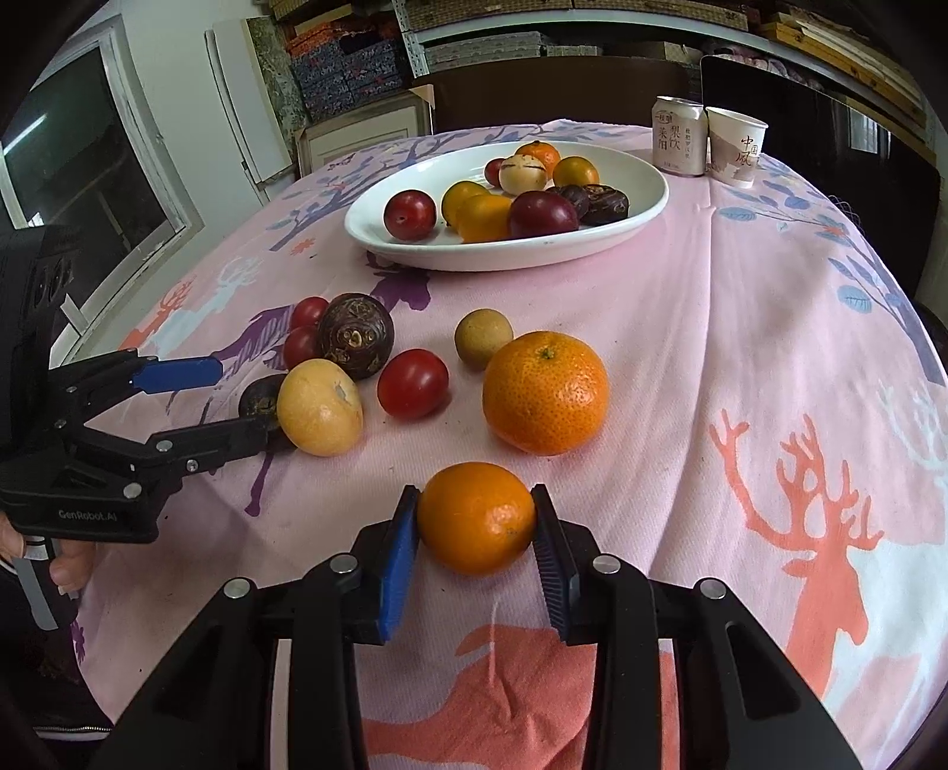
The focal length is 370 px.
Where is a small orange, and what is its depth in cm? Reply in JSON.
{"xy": [476, 519], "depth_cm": 9.8}
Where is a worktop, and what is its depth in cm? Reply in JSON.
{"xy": [711, 308], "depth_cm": 16.9}
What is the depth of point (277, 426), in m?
0.151
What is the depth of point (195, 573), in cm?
12.8
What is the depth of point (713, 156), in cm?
26.6
